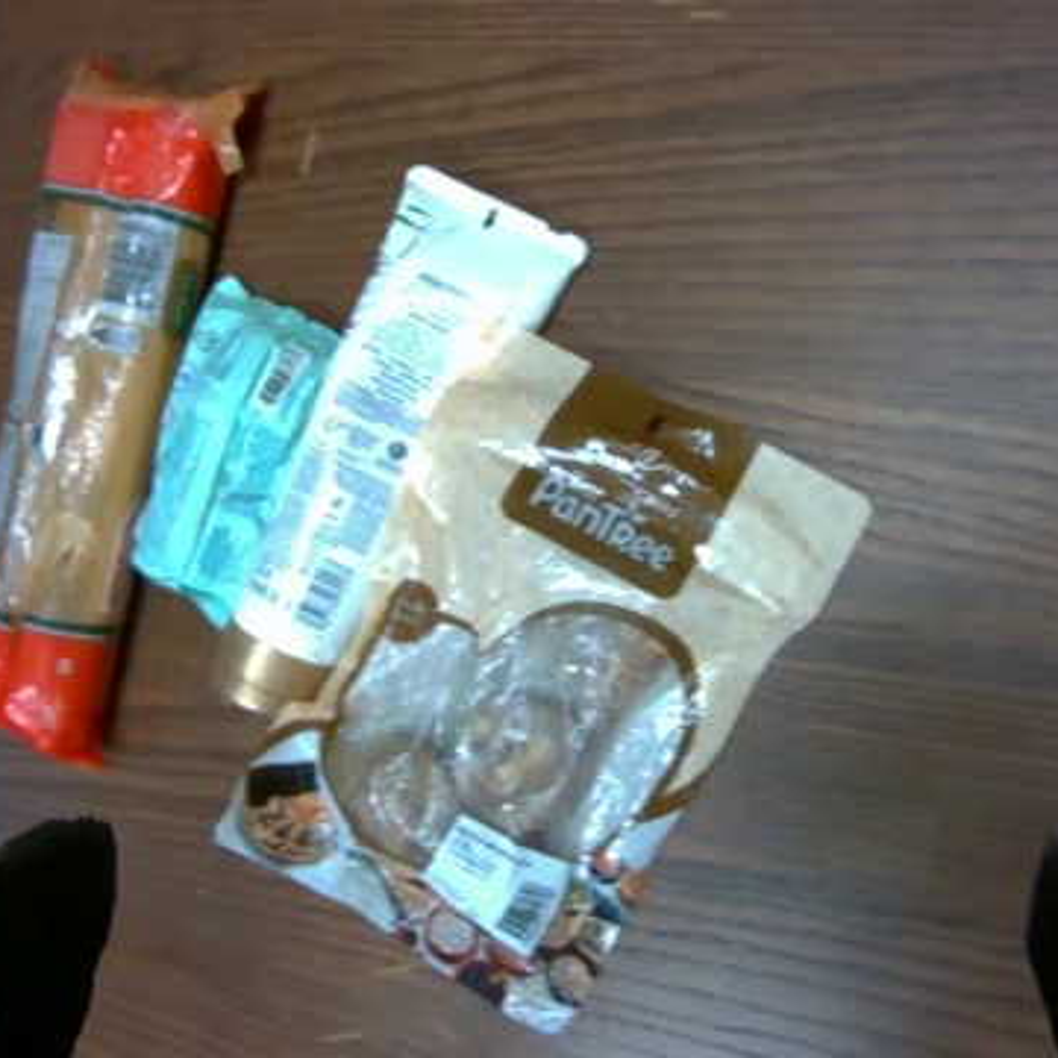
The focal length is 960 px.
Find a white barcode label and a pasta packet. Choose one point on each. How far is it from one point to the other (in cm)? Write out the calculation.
White barcode label: pixel (498, 880), depth ~ 34.0 cm
Pasta packet: pixel (615, 545), depth ~ 33.0 cm
Difference in the image plane ~ 12.7 cm
Depth difference = 34.0 - 33.0 = 1.0 cm
Distance = sqrt(difference in the image plane**2 + depth difference**2) = sqrt(12.7**2 + 1.0**2) = 12.7 cm
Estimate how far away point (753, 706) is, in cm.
34.0
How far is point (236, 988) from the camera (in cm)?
40.6
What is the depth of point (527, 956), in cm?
35.0
